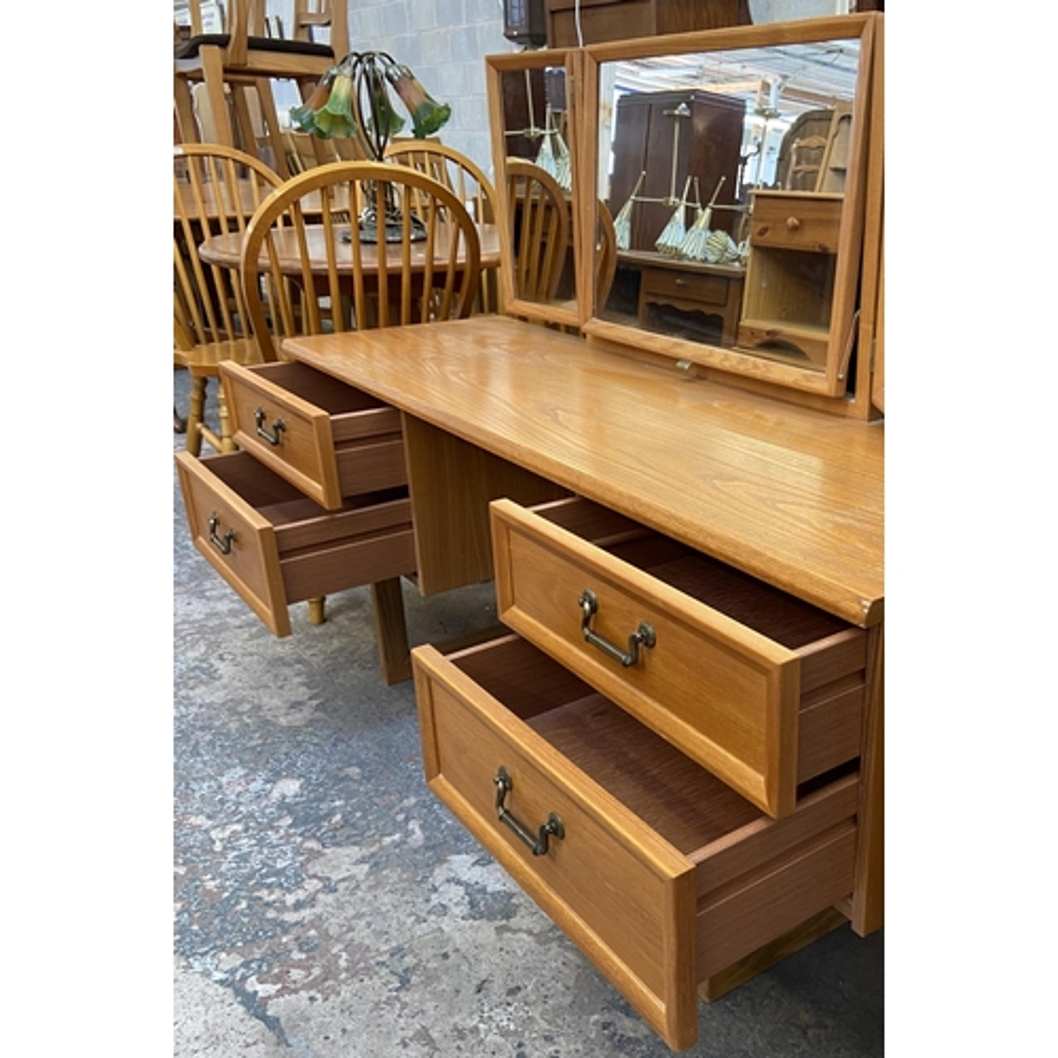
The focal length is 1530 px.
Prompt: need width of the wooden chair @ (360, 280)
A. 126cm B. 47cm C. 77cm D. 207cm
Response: B

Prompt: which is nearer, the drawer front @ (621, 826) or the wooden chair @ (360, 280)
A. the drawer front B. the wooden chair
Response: A

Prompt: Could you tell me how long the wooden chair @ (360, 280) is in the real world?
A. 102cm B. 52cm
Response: A

